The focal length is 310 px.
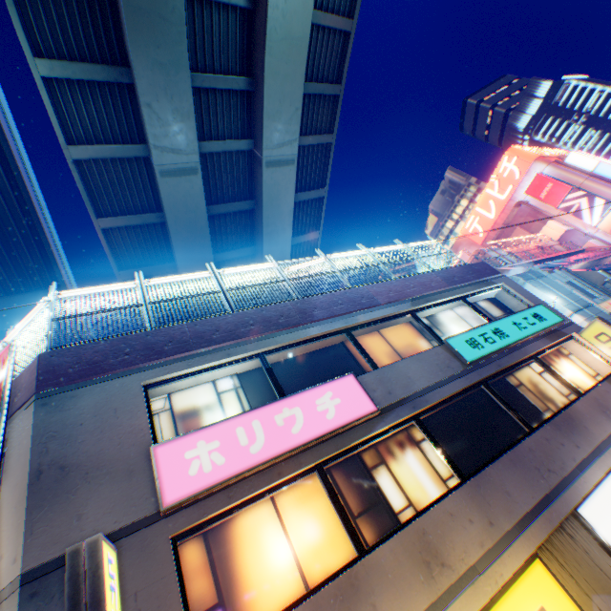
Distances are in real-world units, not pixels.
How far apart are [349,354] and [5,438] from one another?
306 inches

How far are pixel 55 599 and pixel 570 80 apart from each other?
11327cm

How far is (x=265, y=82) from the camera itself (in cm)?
1427

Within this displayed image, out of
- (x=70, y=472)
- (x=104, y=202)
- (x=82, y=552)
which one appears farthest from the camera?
(x=104, y=202)

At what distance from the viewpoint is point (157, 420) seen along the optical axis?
6629 millimetres

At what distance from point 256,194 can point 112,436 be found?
1615 centimetres

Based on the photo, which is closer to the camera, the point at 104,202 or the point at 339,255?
the point at 339,255

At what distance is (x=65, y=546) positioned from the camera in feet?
14.6

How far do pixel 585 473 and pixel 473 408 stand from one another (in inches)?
98.2

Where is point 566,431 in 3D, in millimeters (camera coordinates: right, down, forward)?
(6574, 3161, 7691)

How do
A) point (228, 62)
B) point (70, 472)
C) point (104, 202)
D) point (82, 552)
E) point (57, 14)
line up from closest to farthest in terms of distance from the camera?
point (82, 552)
point (70, 472)
point (57, 14)
point (228, 62)
point (104, 202)

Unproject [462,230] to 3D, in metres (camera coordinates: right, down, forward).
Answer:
(25.14, -12.00, 48.91)

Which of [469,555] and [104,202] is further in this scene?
[104,202]

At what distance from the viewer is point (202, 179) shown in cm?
1727

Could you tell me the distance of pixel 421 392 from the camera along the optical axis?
25.4 feet

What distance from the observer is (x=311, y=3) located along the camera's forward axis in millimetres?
13148

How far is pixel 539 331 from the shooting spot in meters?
10.6

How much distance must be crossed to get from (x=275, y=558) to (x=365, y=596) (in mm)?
1554

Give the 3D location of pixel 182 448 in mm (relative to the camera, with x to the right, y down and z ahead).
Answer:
(-2243, 2610, 5586)

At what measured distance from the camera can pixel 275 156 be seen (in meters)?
16.8

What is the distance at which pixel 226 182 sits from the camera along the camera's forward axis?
18.1 metres

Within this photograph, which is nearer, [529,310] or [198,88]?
[529,310]

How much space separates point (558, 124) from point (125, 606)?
11091 centimetres
